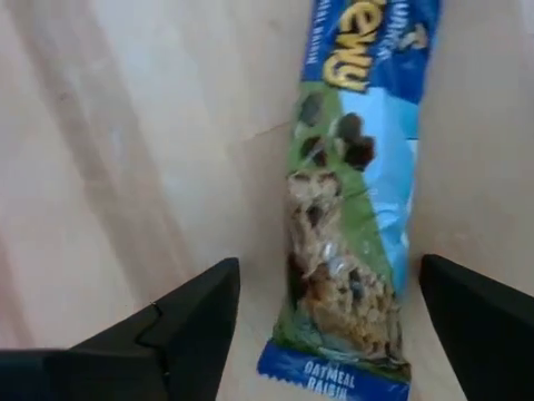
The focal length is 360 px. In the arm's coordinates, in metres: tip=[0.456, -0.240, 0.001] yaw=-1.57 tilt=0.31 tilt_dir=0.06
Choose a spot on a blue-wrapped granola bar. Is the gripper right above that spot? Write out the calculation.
Blue-wrapped granola bar: pixel (355, 201)
Going straight down, the gripper lands at: (329, 267)
Error right in the image ≈ 0.004 m
Error up in the image ≈ 0.021 m
Image right, in the arm's axes = (cos(yaw), sin(yaw)) = (cos(-1.57), sin(-1.57)) = (0.001, -1.000)
Image up, in the arm's axes = (-sin(yaw), cos(yaw)) = (1.000, 0.001)
Move = error right × image right + error up × image up = 0.004 × (0.001, -1.000) + 0.021 × (1.000, 0.001) = (0.021, -0.004) m
Goal = tip + move = (0.456, -0.240) + (0.021, -0.004) = (0.477, -0.244) m
Length of the move = √(0.021² + (-0.004)²) = 0.021 m
Lined up (within 0.02 m)? 0.021 ≥ 0.02, so no
